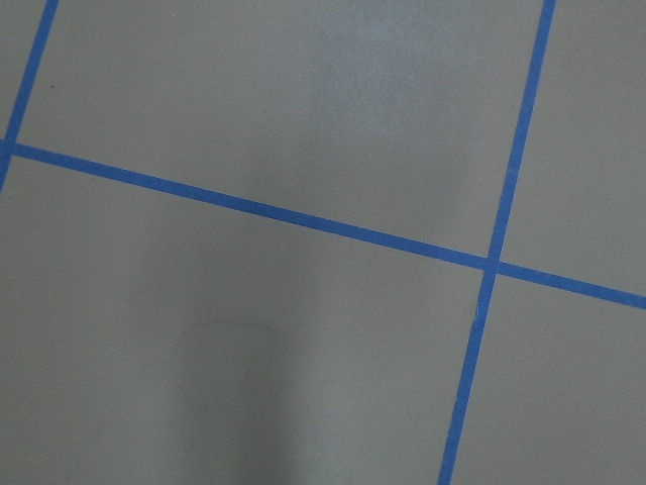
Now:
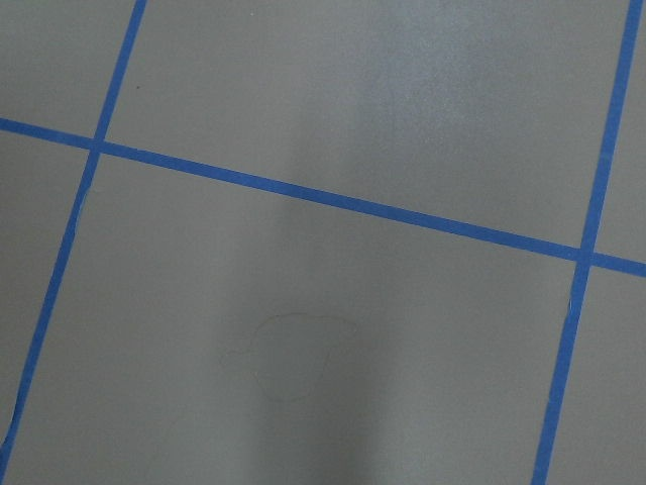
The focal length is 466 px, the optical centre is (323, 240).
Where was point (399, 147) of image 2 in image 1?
[321, 157]
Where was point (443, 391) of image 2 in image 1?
[360, 393]
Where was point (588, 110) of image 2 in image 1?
[499, 127]
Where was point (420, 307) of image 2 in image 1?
[339, 314]
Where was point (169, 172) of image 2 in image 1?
[86, 177]
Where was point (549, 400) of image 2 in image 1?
[456, 399]
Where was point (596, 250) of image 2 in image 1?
[501, 259]
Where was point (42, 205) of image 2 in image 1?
out of view
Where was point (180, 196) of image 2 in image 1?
[98, 202]
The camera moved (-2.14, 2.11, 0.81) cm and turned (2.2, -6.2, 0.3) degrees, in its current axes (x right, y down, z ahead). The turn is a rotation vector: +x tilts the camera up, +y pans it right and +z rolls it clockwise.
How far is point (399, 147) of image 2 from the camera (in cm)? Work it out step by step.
In image 1: (321, 157)
Lens distortion: small
Corrected for the turn = (321, 157) rotated by (-2.2, 6.2, -0.3) degrees = (371, 175)
Parallax in x = 371 − 399 = -28 px
Pixels from centre = 371 − 323 = 48 px
Depth = (focal length × move right − pixels from centre × move ahead) ÷ parallax = (466 × (-2.14) − 48 × 0.81) ÷ (-28) = (-997.24 − 38.88) ÷ (-28) = -1036.12 ÷ (-28) = 37.0 cm
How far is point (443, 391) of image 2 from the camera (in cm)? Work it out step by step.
In image 1: (360, 393)
Lens distortion: small
Corrected for the turn = (360, 393) rotated by (-2.2, 6.2, -0.3) degrees = (413, 415)
Parallax in x = 413 − 443 = -30 px
Pixels from centre = 413 − 323 = 90 px
Depth = (focal length × move right − pixels from centre × move ahead) ÷ parallax = (466 × (-2.14) − 90 × 0.81) ÷ (-30) = (-997.24 − 72.9) ÷ (-30) = -1070.14 ÷ (-30) = 35.7 cm
